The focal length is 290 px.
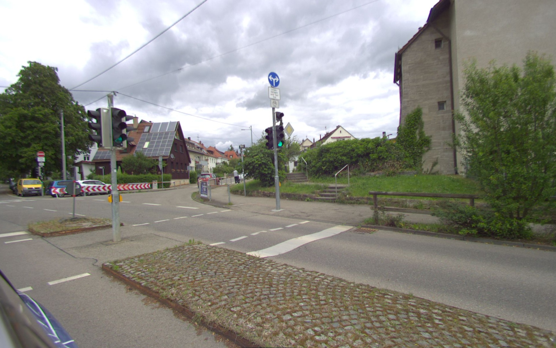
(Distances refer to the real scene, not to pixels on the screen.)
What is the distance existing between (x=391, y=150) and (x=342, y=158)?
2556 millimetres

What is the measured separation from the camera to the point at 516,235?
5774 mm

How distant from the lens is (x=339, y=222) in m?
8.67

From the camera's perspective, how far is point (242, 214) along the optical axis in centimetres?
1131

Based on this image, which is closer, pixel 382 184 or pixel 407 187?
pixel 407 187

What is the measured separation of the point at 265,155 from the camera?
16077 millimetres

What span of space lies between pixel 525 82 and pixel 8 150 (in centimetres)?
5127

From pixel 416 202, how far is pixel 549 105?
523cm

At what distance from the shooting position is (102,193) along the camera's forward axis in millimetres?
27671

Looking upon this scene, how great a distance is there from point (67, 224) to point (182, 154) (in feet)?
124

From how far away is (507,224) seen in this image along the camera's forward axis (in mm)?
5875

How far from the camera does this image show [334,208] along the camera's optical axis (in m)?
11.1

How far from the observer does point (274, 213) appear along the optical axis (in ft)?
36.0

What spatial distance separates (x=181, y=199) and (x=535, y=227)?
18.2m

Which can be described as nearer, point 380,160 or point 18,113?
point 380,160

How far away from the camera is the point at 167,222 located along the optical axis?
982 centimetres

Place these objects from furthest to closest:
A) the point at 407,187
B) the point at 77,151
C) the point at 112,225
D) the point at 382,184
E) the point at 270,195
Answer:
the point at 77,151, the point at 270,195, the point at 382,184, the point at 407,187, the point at 112,225

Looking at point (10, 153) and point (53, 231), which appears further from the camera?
point (10, 153)

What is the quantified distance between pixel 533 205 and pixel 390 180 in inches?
323

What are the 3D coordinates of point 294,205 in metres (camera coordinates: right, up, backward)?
(0.89, -1.37, -12.48)

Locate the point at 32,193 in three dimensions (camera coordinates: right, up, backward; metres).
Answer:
(-26.33, -2.17, -31.52)

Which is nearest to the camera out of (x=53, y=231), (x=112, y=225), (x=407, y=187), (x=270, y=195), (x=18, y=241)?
(x=18, y=241)

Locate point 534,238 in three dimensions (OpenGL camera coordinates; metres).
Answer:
(5.16, -1.26, -5.71)
